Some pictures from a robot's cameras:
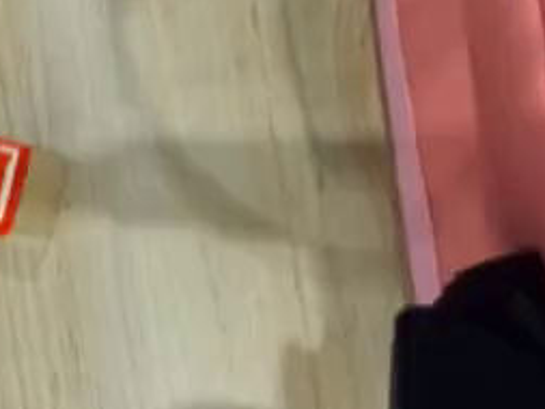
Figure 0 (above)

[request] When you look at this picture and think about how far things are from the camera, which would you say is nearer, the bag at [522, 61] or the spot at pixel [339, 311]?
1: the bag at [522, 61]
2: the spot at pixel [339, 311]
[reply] 1: the bag at [522, 61]
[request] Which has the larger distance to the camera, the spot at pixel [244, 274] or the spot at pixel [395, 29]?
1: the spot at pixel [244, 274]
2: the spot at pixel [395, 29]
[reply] 1: the spot at pixel [244, 274]
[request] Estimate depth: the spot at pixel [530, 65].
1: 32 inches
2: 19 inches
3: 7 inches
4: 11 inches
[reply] 3: 7 inches
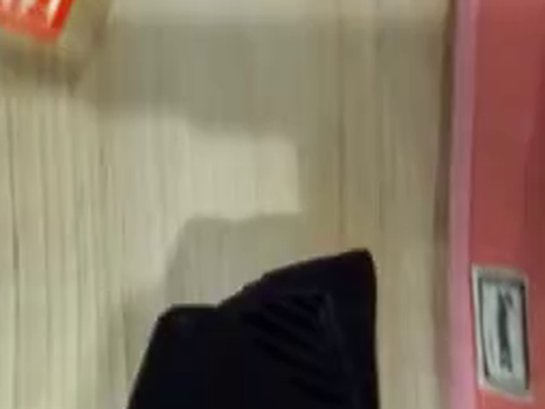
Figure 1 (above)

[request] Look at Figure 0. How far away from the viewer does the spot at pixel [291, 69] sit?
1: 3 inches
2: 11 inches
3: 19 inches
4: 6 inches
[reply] 2: 11 inches
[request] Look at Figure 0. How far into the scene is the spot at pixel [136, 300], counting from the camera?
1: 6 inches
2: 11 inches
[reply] 2: 11 inches
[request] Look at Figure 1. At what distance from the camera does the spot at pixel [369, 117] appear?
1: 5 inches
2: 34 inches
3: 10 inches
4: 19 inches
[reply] 3: 10 inches
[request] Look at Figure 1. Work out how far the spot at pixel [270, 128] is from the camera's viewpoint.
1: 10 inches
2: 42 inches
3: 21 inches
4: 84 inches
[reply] 1: 10 inches
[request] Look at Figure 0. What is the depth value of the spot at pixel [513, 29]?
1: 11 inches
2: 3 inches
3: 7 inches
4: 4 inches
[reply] 3: 7 inches
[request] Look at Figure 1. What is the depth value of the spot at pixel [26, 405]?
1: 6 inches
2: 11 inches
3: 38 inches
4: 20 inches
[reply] 2: 11 inches
